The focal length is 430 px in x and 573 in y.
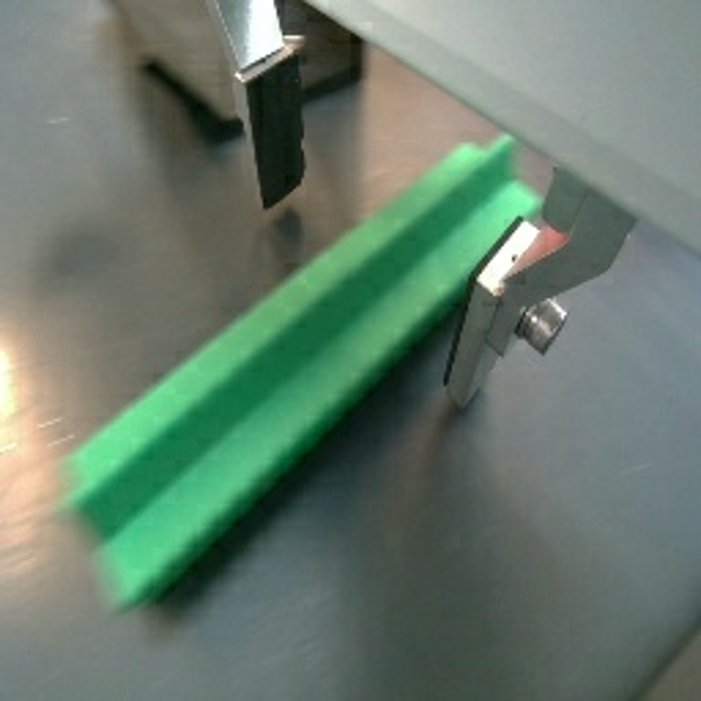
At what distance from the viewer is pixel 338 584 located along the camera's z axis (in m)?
0.11

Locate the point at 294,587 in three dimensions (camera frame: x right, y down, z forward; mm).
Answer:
(-13, 47, 112)

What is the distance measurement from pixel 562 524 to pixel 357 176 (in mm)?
127

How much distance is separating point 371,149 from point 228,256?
7.6 cm

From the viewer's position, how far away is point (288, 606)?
0.11 meters

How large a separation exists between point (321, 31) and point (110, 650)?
8.82 inches

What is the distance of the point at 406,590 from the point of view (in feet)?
0.37

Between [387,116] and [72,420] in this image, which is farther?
[387,116]

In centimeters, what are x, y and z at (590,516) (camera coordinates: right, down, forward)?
(7.0, 3.5, 12.0)

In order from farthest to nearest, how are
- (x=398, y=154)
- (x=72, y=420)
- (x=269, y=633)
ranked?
1. (x=398, y=154)
2. (x=72, y=420)
3. (x=269, y=633)

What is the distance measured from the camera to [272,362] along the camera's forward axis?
0.11 metres

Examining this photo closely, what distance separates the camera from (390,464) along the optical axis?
5.01 inches

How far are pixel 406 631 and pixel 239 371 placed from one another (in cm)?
6.5

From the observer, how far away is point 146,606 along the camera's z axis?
0.11 metres

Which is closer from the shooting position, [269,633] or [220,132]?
[269,633]

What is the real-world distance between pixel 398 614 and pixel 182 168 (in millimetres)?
161

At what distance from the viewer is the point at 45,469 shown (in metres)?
0.13

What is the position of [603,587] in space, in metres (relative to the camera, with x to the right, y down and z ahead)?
(0.069, 0.047, 0.112)

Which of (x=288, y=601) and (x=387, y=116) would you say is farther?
(x=387, y=116)

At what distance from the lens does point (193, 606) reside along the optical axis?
110mm

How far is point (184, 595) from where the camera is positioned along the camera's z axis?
11.1 cm

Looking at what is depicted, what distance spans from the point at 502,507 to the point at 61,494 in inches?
5.03

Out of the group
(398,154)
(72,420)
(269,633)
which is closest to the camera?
(269,633)
